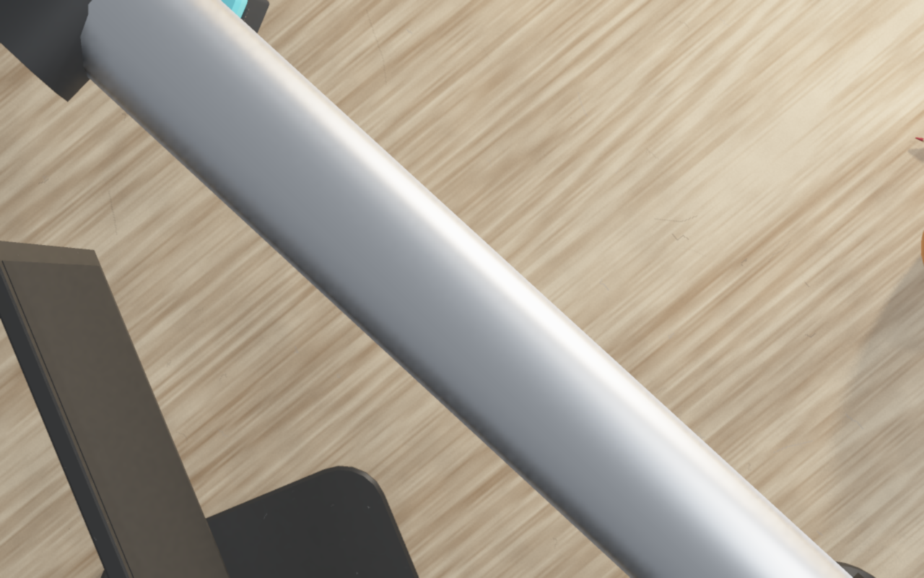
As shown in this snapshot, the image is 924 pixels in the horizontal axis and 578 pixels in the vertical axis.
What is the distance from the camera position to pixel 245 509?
62.51 inches

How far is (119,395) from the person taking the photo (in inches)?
51.89

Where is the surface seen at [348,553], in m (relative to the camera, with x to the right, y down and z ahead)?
(-0.063, 0.146, 1.588)

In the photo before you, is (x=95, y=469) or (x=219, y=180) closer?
(x=219, y=180)

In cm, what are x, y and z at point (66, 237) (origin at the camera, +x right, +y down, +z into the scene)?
(-22.0, -2.9, 159.7)

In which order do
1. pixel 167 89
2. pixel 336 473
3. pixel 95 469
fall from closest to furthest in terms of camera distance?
pixel 167 89 → pixel 95 469 → pixel 336 473

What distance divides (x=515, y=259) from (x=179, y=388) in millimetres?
200

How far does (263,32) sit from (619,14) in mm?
198

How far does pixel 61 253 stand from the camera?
1325mm

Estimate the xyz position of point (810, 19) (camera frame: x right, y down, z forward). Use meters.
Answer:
(0.193, -0.150, 1.597)

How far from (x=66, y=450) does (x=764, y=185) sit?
1.907ft

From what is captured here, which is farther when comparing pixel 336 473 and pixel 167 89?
pixel 336 473

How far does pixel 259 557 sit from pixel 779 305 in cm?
32.0

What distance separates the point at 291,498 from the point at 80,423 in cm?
43.1

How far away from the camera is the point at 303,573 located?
62.51 inches

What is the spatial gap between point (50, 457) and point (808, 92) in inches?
18.39

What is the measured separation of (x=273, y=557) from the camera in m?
1.588

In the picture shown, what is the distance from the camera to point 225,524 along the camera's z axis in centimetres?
158.8

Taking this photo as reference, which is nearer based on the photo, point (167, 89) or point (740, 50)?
point (167, 89)

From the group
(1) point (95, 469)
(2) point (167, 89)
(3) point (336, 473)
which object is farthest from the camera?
(3) point (336, 473)

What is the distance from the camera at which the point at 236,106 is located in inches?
41.51

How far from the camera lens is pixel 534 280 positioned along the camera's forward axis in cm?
159.8

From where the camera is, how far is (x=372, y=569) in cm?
158.8
